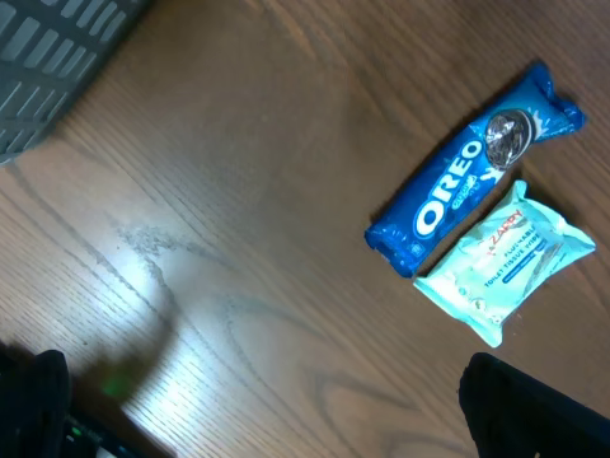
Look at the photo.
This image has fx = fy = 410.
(1) Could you estimate how far the green packet at pixel 522,243 is from the fingertips of the gripper? Use cm. Roughly is fine.
Solution: 31
